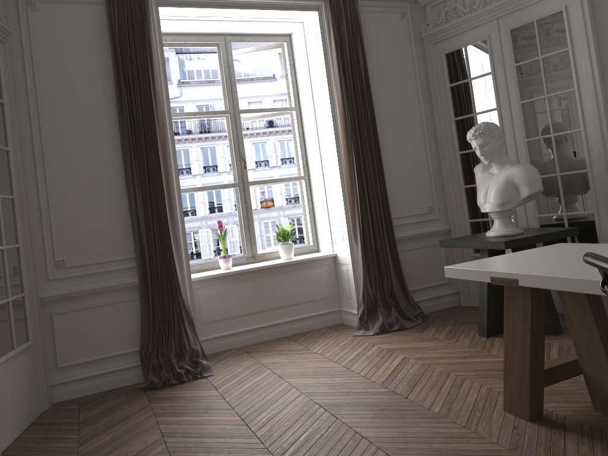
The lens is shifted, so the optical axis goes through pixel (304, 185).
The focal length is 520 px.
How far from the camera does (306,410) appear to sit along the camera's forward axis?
3064 mm

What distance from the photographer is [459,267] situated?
2.81 metres

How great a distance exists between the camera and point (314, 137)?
5.32 m

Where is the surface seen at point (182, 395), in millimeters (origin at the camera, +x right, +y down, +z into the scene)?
(-837, 1449, 3616)

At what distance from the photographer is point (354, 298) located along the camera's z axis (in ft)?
16.1

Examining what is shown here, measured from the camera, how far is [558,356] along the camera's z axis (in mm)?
3411

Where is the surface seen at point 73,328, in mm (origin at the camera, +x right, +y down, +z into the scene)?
(-1726, 1070, 3937)

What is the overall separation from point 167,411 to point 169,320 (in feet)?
2.77

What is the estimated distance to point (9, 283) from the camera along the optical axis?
11.0 feet

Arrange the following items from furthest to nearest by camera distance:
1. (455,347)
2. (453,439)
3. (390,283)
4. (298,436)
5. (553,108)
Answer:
(390,283)
(553,108)
(455,347)
(298,436)
(453,439)

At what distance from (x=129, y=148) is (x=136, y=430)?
2045 millimetres

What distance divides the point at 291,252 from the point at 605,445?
10.5ft

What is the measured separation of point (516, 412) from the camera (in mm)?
2627

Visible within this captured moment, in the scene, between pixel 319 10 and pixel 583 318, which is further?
pixel 319 10

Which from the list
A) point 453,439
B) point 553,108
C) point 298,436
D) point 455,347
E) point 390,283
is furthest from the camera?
point 390,283

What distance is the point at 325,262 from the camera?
5.16 m

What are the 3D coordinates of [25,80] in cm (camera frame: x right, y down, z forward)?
(-210, -79, 397)

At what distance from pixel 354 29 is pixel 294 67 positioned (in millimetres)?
864

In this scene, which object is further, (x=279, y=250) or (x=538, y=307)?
(x=279, y=250)

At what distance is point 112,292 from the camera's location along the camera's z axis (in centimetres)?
407

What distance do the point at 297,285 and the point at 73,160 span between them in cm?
229

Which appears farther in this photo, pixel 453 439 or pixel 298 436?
pixel 298 436

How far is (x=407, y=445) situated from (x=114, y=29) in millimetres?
3581
